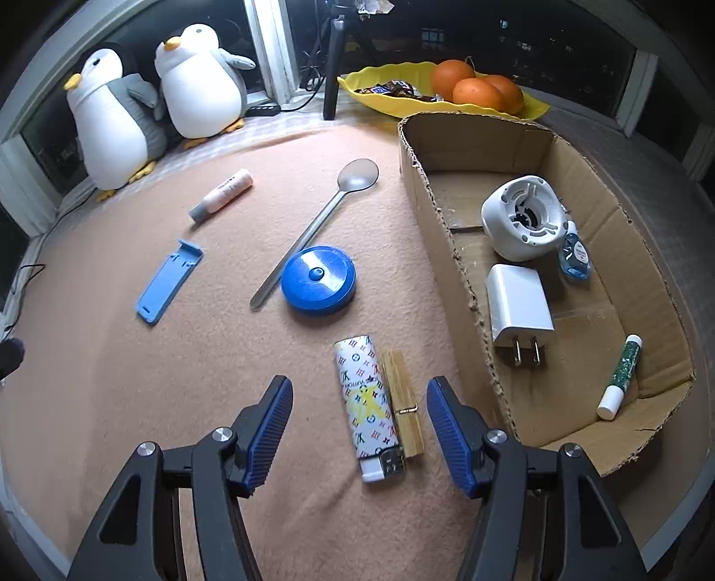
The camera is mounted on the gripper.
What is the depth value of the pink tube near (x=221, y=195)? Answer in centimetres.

about 22.4 centimetres

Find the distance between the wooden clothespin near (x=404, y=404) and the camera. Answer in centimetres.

about 13.7 centimetres

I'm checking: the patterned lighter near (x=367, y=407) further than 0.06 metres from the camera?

yes

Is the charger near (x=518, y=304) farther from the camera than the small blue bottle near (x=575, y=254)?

no

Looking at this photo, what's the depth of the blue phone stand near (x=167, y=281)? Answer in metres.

about 0.197 metres

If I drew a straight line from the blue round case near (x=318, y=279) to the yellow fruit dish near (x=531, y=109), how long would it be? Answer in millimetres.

about 410 millimetres

